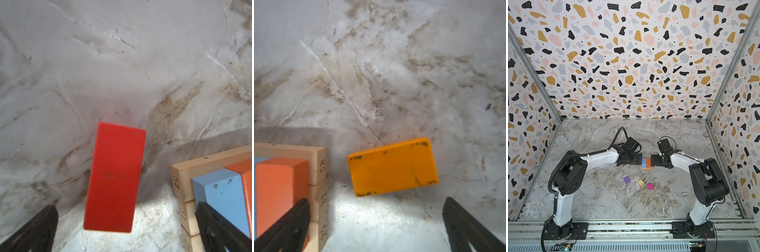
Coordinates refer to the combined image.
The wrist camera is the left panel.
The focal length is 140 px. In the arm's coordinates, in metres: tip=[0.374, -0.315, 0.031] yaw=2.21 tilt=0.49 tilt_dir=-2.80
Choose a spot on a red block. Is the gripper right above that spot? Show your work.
Red block: at (113, 174)
Spot straight below the gripper: (127, 214)
Error right in the picture ≈ -0.009 m
Error up in the picture ≈ 0.025 m
Picture right, in the arm's axes = (cos(yaw), sin(yaw)) = (cos(2.21), sin(2.21)) = (-0.597, 0.803)
Picture up, in the arm's axes = (-sin(yaw), cos(yaw)) = (-0.803, -0.597)
Move = error right * picture right + error up * picture up = -0.009 * (-0.597, 0.803) + 0.025 * (-0.803, -0.597) = (-0.015, -0.022) m
Goal = tip + move = (0.374, -0.315) + (-0.015, -0.022) = (0.359, -0.337) m
Length of the move = sqrt((-0.015)^2 + (-0.022)^2) = 0.027 m
Lined up (within 0.02 m)? 0.027 >= 0.02, so no
